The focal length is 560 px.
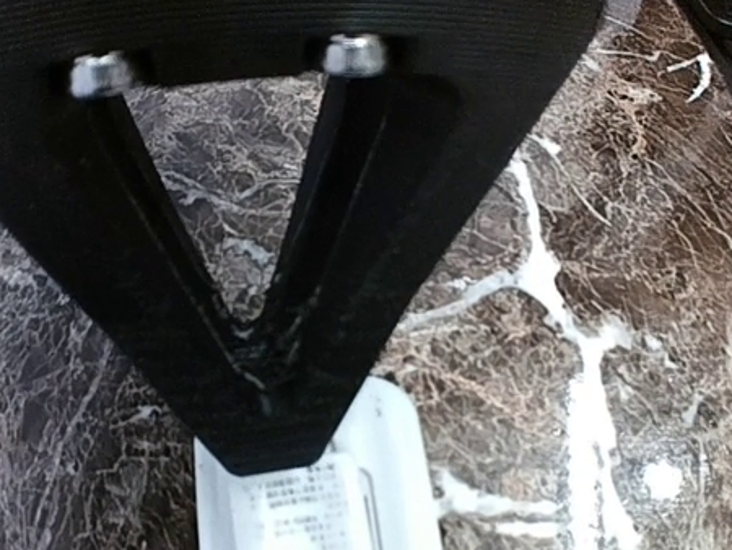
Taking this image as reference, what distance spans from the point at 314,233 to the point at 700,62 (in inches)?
10.00

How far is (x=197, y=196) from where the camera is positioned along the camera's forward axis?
173 millimetres

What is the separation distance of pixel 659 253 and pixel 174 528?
0.16 m

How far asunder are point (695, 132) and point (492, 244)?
0.12 meters

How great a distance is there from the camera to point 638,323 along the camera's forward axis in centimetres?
14.6

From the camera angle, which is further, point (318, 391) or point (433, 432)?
point (433, 432)

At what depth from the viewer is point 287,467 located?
0.09m

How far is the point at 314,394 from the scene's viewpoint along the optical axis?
0.263ft

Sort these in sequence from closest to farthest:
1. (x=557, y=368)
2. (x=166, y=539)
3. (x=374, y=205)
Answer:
(x=374, y=205)
(x=166, y=539)
(x=557, y=368)

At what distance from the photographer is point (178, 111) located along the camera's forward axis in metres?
0.20

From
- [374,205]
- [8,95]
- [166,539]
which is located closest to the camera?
[8,95]

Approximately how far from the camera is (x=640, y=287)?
153mm

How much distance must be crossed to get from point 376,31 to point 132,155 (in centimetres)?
2.7

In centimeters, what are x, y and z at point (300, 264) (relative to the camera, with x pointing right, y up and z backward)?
(-0.9, 0.1, -7.3)

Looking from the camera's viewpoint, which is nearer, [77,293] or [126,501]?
[77,293]

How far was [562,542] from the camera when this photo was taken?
4.44 inches

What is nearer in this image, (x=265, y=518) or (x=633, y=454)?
(x=265, y=518)

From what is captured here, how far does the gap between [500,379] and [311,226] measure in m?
0.09

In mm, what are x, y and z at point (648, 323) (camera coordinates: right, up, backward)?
(81, -12, -146)

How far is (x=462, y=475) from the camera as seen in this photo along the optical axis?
0.12 meters

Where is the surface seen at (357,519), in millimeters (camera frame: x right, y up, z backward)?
(-1, -43, -92)

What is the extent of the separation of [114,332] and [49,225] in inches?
0.68

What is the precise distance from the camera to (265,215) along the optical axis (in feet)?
0.55
